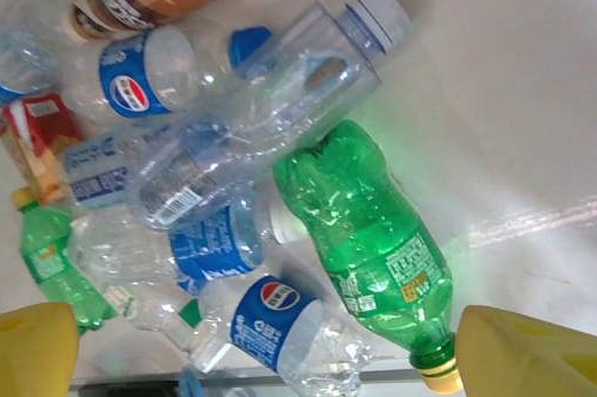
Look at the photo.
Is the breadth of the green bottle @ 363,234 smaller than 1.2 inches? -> No
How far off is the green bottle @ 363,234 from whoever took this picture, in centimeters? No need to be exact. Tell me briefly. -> The green bottle @ 363,234 has a depth from the camera of 24 centimeters.
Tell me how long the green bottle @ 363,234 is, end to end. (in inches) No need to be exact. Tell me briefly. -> End to end, the green bottle @ 363,234 spans about 6 inches.
